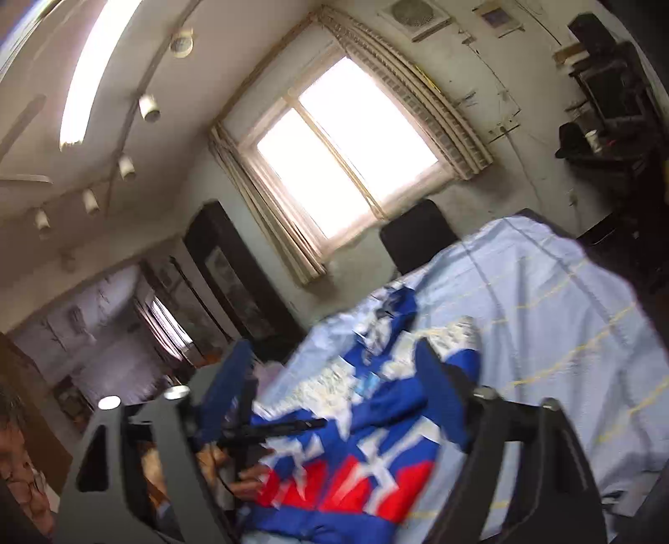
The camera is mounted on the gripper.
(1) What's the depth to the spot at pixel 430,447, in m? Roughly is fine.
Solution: 0.26 meters
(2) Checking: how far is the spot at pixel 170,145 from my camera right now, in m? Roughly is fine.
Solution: 1.53 meters
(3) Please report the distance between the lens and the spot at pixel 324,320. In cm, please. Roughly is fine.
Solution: 207 centimeters
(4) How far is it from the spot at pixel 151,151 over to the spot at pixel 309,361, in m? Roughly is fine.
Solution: 1.85 meters
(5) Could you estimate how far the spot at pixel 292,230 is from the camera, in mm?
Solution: 1757 millimeters
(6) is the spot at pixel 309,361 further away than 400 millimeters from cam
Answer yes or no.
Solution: yes
